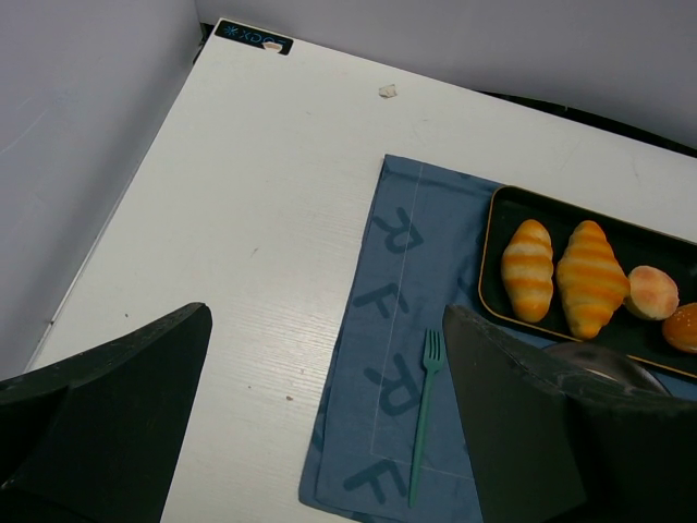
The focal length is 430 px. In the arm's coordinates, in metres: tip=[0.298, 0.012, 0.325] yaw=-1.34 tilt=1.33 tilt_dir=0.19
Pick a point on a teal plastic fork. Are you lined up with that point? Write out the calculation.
Teal plastic fork: at (433, 345)
Where the gripper would land if lowered vertically: (285, 413)
Gap right in the image ≈ 0.156 m
Gap up in the image ≈ 0.071 m
Image right, in the arm's axes = (cos(yaw), sin(yaw)) = (cos(-1.34), sin(-1.34)) = (0.229, -0.973)
Image up, in the arm's axes = (-sin(yaw), cos(yaw)) = (0.973, 0.229)
Move = gap right × image right + gap up × image up = 0.156 × (0.229, -0.973) + 0.071 × (0.973, 0.229) = (0.105, -0.136) m
Target = tip + move = (0.298, 0.012) + (0.105, -0.136) = (0.403, -0.124) m
Length of the move = √(0.105² + (-0.136)²) = 0.172 m
Lined up (within 0.02 m)? 0.172 ≥ 0.02, so no
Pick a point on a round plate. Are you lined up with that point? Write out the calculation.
Round plate: at (599, 360)
Where the gripper would land if lowered vertically: (285, 413)
Gap right in the image ≈ 0.337 m
Gap up in the image ≈ 0.056 m
Image right, in the arm's axes = (cos(yaw), sin(yaw)) = (cos(-1.34), sin(-1.34)) = (0.229, -0.973)
Image up, in the arm's axes = (-sin(yaw), cos(yaw)) = (0.973, 0.229)
Move = gap right × image right + gap up × image up = 0.337 × (0.229, -0.973) + 0.056 × (0.973, 0.229) = (0.132, -0.315) m
Target = tip + move = (0.298, 0.012) + (0.132, -0.315) = (0.430, -0.303) m
Length of the move = √(0.132² + (-0.315)²) = 0.342 m
Lined up (within 0.02 m)? 0.342 ≥ 0.02, so no
